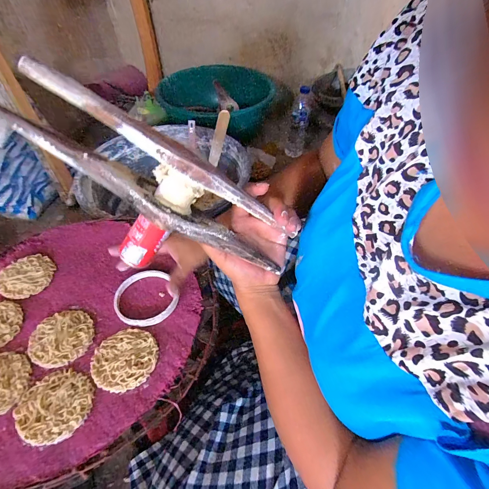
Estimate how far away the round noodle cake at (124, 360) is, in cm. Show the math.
Opposite edges: (91, 359), (158, 359)
True size ≈ 8.4 cm
Size in the image = 158 − 91 = 67 px
Focal length ≈ 280 px
Distance = focal length × true size ÷ size in the image = 280 × 8.4 ÷ 67 = 35.1 cm
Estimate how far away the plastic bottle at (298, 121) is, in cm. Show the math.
Opposite edges: (306, 85), (292, 158)
True size ≈ 25.1 cm
Size in the image = √((306 − 292)² + (158 − 85)²) = 74 px
Distance = focal length × true size ÷ size in the image = 280 × 25.1 ÷ 74 = 95.0 cm
